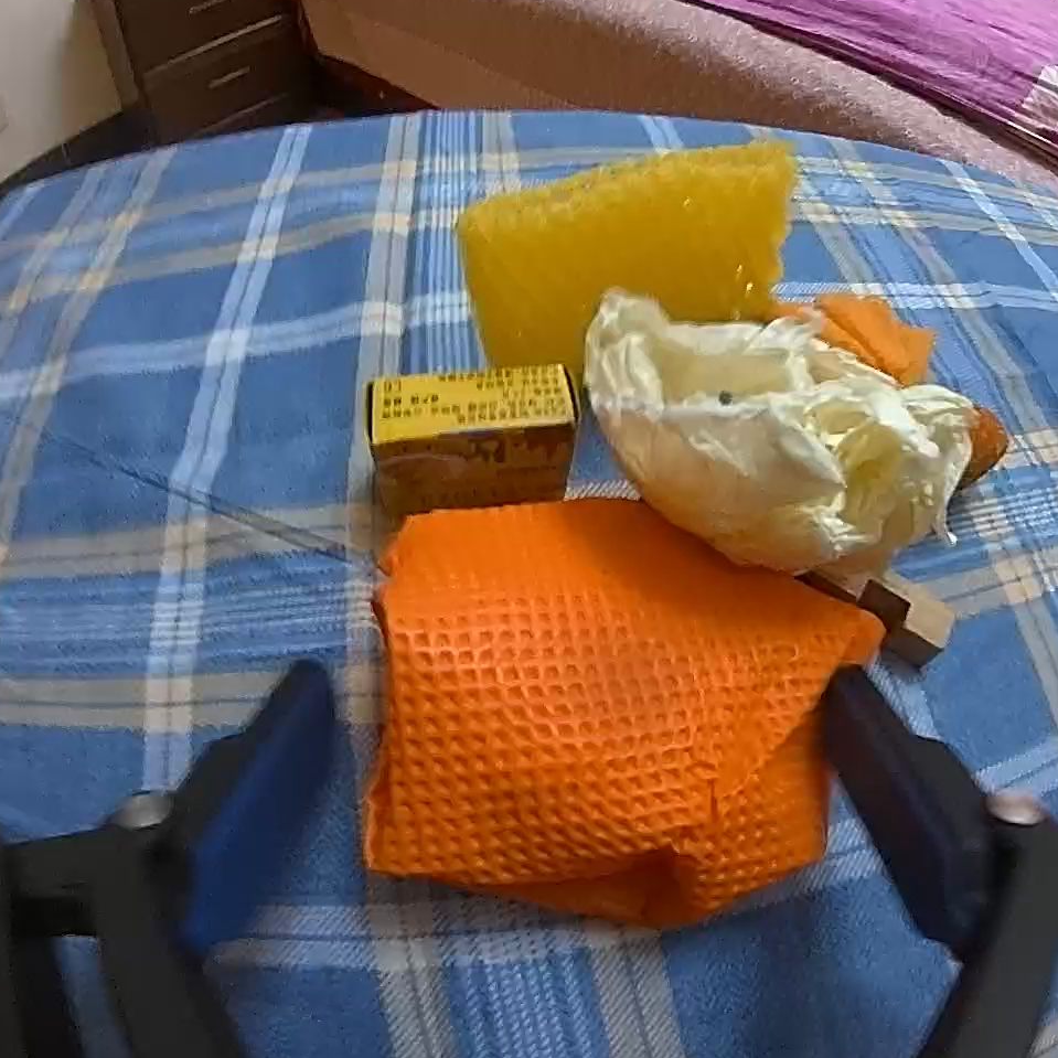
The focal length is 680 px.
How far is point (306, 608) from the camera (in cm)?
13.2
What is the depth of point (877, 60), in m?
0.580
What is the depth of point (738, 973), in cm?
9.6
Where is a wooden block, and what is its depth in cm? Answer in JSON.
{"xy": [907, 622], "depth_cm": 12.8}
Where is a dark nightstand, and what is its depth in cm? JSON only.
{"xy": [206, 32], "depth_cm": 103.3}
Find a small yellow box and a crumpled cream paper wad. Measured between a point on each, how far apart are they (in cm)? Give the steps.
Small yellow box: at (473, 435), depth: about 12.8 cm
Crumpled cream paper wad: at (769, 440), depth: about 9.3 cm
Difference across the image: about 4.7 cm
Depth difference = 12.8 - 9.3 = 3.5 cm
Total distance = sqrt(difference across the image^2 + depth difference^2) = sqrt(4.7^2 + 3.5^2) = 5.9 cm
